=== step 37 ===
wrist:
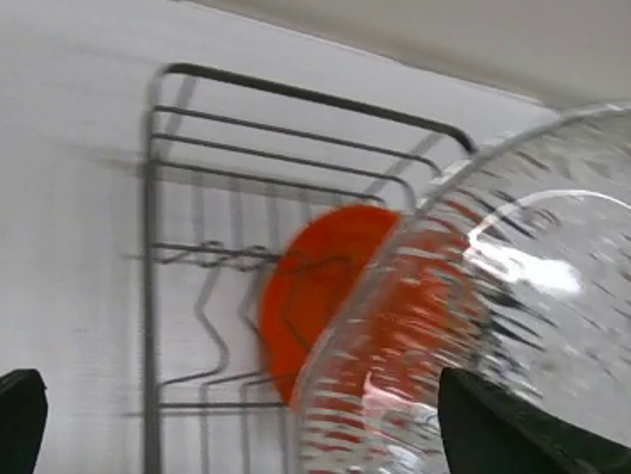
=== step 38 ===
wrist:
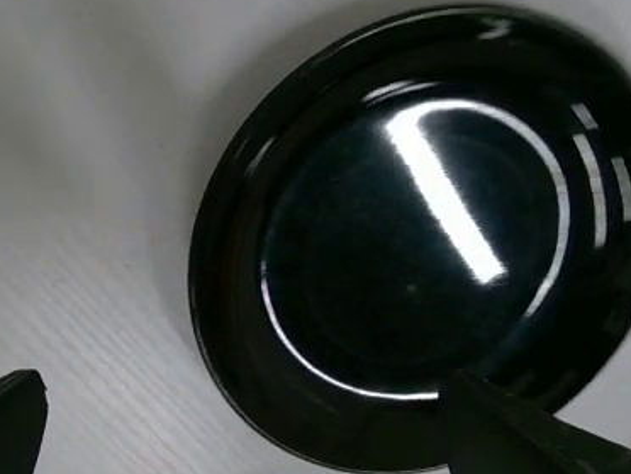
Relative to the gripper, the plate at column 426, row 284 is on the right.
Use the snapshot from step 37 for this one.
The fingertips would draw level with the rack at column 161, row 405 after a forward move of 15 cm.
